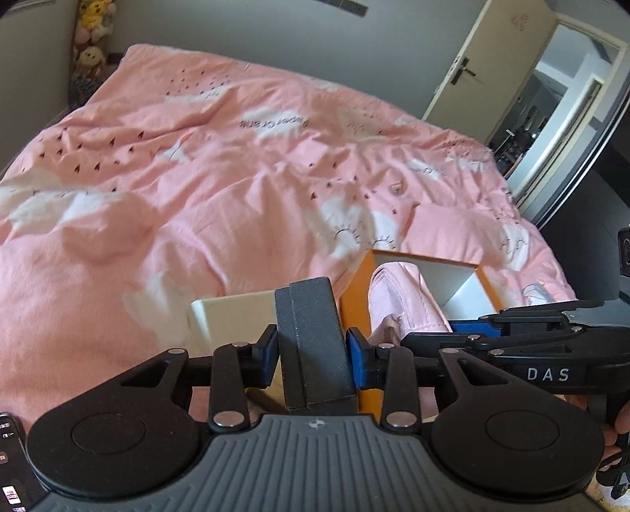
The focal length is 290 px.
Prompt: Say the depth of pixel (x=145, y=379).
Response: 2.9 inches

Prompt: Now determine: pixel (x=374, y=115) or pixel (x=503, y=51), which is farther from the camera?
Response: pixel (x=503, y=51)

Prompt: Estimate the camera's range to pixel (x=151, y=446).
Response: 1.7 inches

